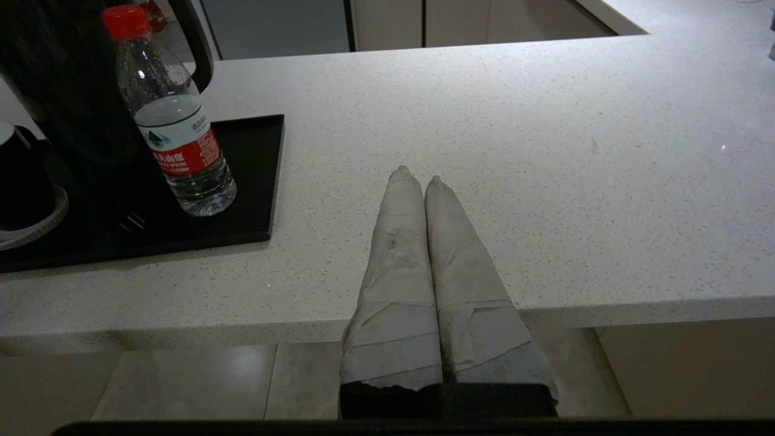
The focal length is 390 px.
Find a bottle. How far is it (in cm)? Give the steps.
Position in the image: (160, 92)
Endpoints: (137, 124), (198, 91)
Size in pixels = sqrt((198 - 137)**2 + (124 - 91)**2) = 69 px
True size ~ 6.4 cm
Distance from the camera = focal length * true size / size in pixels = 390 * 6.4 / 69 = 36.2 cm
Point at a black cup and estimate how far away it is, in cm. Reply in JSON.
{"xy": [25, 183], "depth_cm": 42.2}
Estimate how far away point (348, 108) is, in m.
0.61
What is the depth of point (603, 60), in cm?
69.5
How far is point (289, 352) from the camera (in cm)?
123.4
